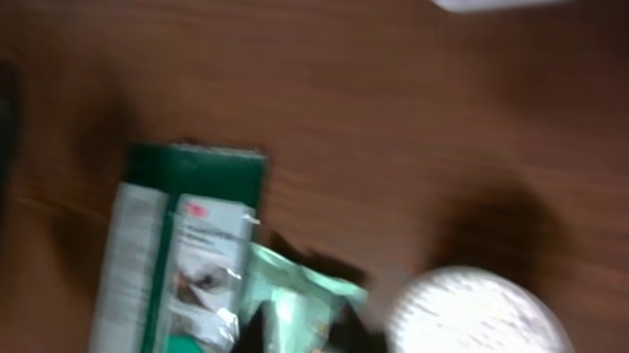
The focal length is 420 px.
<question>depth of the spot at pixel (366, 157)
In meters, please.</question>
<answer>About 0.313 meters from the camera.</answer>
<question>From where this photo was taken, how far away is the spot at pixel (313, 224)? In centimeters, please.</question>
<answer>Somewhere near 31.9 centimeters.</answer>
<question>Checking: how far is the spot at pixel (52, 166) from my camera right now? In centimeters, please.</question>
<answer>Around 40.9 centimeters.</answer>
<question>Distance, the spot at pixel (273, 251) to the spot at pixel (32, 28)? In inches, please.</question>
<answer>It comes to 14.7 inches.</answer>
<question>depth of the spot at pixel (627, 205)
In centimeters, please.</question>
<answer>The depth is 26.0 centimeters.</answer>
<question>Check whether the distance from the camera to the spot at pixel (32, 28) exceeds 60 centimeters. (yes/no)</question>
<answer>no</answer>
